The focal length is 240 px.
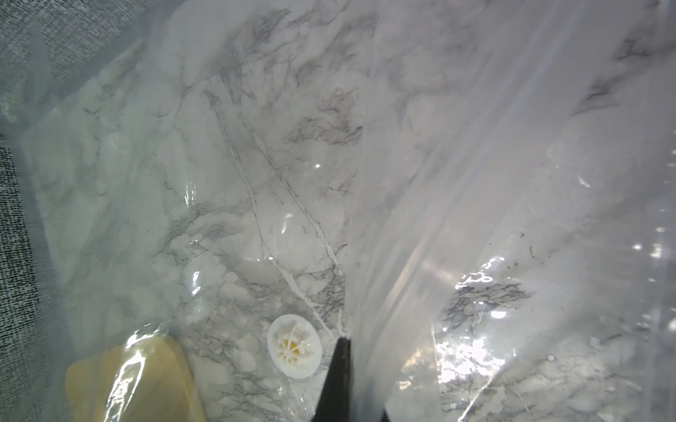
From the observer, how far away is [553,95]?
14.0cm

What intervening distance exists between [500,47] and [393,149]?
3.32 inches

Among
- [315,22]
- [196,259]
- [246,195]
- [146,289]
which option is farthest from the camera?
[146,289]

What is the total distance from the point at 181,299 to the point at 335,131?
22.7 centimetres

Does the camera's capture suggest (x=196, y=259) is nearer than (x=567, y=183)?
No

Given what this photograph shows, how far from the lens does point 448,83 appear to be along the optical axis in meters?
0.155

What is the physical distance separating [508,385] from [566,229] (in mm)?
107

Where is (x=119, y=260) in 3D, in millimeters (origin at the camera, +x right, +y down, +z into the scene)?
(-259, 48, 269)

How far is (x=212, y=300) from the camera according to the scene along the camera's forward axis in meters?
0.233

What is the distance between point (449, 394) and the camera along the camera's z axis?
174 millimetres

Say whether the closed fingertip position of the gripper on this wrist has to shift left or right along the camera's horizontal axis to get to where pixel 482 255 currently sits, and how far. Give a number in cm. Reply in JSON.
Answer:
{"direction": "right", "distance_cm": 9.2}

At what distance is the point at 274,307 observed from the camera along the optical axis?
0.697 ft

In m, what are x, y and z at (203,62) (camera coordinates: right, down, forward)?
(-0.126, -0.127, 0.210)

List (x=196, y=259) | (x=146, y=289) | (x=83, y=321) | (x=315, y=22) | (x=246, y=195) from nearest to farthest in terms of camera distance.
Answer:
1. (x=315, y=22)
2. (x=246, y=195)
3. (x=196, y=259)
4. (x=146, y=289)
5. (x=83, y=321)

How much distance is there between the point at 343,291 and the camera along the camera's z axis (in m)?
0.191

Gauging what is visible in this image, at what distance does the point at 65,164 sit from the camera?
0.282 metres

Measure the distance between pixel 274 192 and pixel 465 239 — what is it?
0.152 metres

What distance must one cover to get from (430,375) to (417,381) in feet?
0.038

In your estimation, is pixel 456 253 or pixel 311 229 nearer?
pixel 456 253

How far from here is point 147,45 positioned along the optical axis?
0.227m

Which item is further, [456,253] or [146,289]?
[146,289]

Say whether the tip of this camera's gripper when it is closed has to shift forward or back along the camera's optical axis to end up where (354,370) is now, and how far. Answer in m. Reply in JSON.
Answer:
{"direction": "back", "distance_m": 0.018}

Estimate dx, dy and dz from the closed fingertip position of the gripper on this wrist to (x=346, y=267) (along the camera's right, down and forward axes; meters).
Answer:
(0.001, -0.011, 0.093)

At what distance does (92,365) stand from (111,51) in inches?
13.60

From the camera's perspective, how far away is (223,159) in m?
0.214

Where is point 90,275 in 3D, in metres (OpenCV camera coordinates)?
(-0.312, 0.069, 0.288)

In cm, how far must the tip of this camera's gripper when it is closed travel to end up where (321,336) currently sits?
11.7
